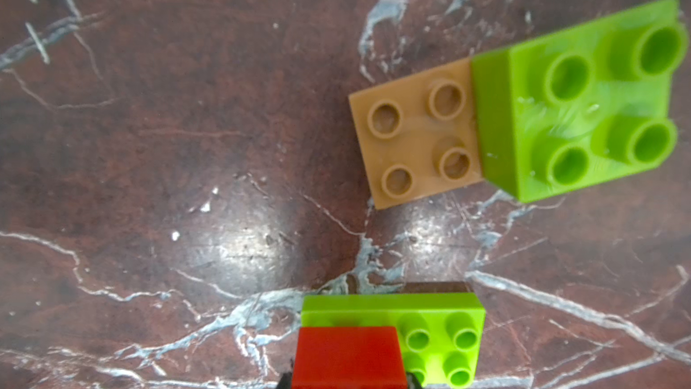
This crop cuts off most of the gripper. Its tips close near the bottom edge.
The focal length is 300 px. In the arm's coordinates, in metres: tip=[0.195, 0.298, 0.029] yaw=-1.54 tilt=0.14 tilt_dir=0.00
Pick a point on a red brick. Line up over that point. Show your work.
Red brick: at (348, 354)
Spot straight below the gripper: (348, 387)
Error right in the picture ≈ 0.000 m
Error up in the picture ≈ 0.014 m
Picture right, in the arm's axes = (cos(yaw), sin(yaw)) = (cos(-1.54), sin(-1.54)) = (0.031, -1.000)
Picture up, in the arm's axes = (-sin(yaw), cos(yaw)) = (1.000, 0.031)
Move = error right × picture right + error up × picture up = 0.000 × (0.031, -1.000) + 0.014 × (1.000, 0.031) = (0.014, 0.000) m
New position = tip + move = (0.195, 0.298) + (0.014, 0.000) = (0.209, 0.298) m
Distance to move = √(0.014² + 0.000²) = 0.014 m
Lined up before the move (within 0.02 m)? 0.014 < 0.02, so yes
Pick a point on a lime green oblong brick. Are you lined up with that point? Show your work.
Lime green oblong brick: at (444, 341)
Spot straight below the gripper: (348, 387)
Error right in the picture ≈ 0.034 m
Error up in the picture ≈ 0.005 m
Picture right, in the arm's axes = (cos(yaw), sin(yaw)) = (cos(-1.54), sin(-1.54)) = (0.031, -1.000)
Picture up, in the arm's axes = (-sin(yaw), cos(yaw)) = (1.000, 0.031)
Move = error right × picture right + error up × picture up = 0.034 × (0.031, -1.000) + 0.005 × (1.000, 0.031) = (0.006, -0.034) m
New position = tip + move = (0.195, 0.298) + (0.006, -0.034) = (0.201, 0.264) m
Distance to move = √(0.006² + (-0.034)²) = 0.035 m
Lined up (within 0.02 m)? 0.035 ≥ 0.02, so no
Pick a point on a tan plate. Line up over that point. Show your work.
Tan plate: at (416, 138)
Spot straight below the gripper: (348, 387)
Error right in the picture ≈ 0.019 m
Error up in the picture ≈ 0.070 m
Picture right, in the arm's axes = (cos(yaw), sin(yaw)) = (cos(-1.54), sin(-1.54)) = (0.031, -1.000)
Picture up, in the arm's axes = (-sin(yaw), cos(yaw)) = (1.000, 0.031)
Move = error right × picture right + error up × picture up = 0.019 × (0.031, -1.000) + 0.070 × (1.000, 0.031) = (0.071, -0.017) m
New position = tip + move = (0.195, 0.298) + (0.071, -0.017) = (0.266, 0.281) m
Distance to move = √(0.071² + (-0.017)²) = 0.073 m
Lined up before the move (within 0.02 m)? 0.073 ≥ 0.02, so no
